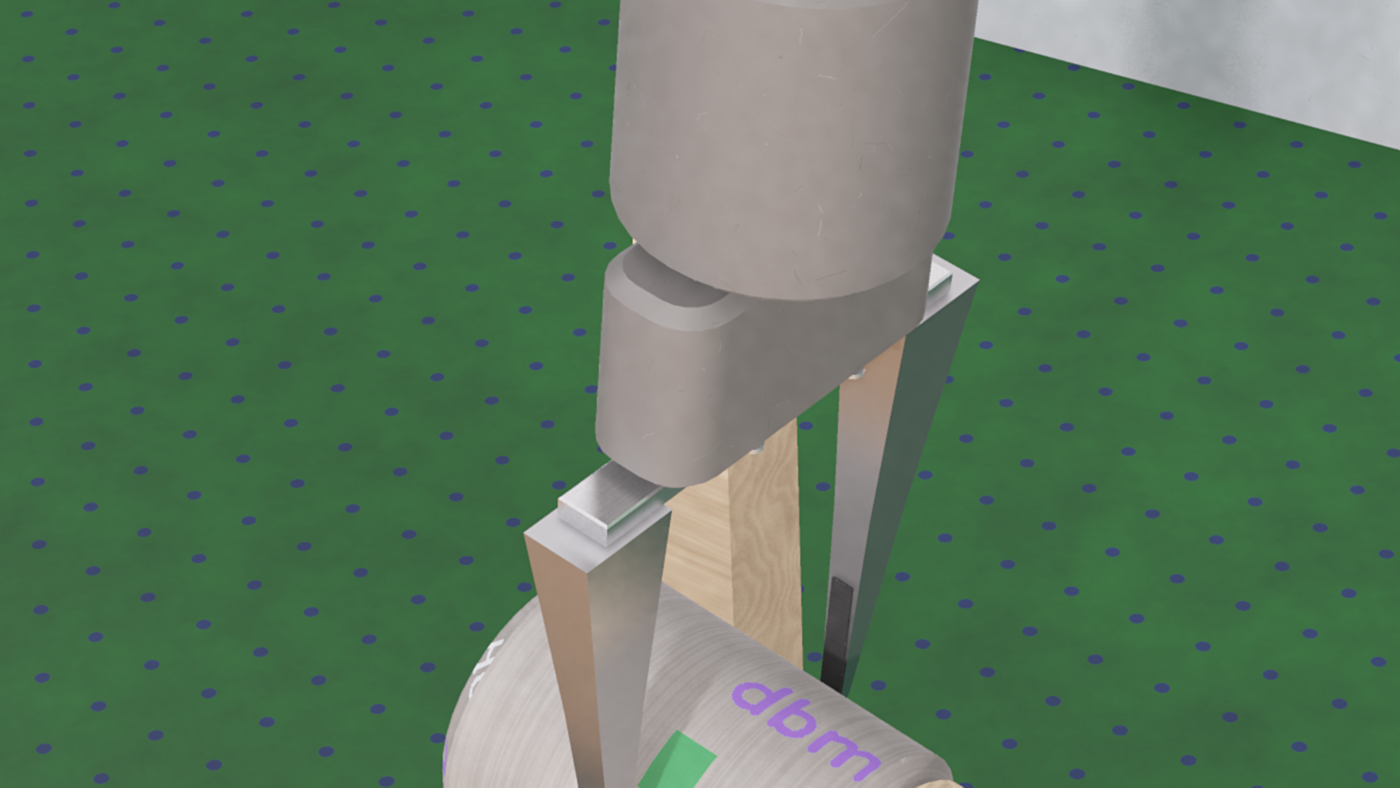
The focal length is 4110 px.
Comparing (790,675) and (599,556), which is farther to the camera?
(790,675)

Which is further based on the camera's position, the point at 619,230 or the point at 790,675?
the point at 619,230

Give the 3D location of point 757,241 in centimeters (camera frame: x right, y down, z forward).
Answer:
(1.1, -3.0, 81.6)

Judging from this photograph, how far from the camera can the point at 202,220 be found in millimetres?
3063

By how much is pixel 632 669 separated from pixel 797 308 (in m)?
0.093

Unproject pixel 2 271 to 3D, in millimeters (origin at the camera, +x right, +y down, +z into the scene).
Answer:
(-512, -90, 3017)

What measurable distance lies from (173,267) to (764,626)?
46.42 inches

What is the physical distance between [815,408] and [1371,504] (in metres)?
0.388

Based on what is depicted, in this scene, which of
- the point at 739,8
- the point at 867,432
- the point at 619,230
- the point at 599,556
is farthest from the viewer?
the point at 619,230

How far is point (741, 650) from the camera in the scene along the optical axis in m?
0.965

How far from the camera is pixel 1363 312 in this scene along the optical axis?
9.569ft

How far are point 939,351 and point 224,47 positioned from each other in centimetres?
238.7

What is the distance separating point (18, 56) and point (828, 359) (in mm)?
2471

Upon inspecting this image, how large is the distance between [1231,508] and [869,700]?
310mm

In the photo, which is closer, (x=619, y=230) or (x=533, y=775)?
(x=533, y=775)

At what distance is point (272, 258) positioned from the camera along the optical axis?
3019 mm

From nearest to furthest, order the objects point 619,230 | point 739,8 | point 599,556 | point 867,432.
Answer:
1. point 739,8
2. point 599,556
3. point 867,432
4. point 619,230

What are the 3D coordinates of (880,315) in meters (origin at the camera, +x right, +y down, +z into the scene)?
(0.039, -0.017, 0.880)

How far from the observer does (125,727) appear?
2598mm

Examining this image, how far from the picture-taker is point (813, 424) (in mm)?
2832

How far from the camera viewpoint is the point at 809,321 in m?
0.856

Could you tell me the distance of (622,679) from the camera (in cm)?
88.7

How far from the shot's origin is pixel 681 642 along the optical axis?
0.962 m
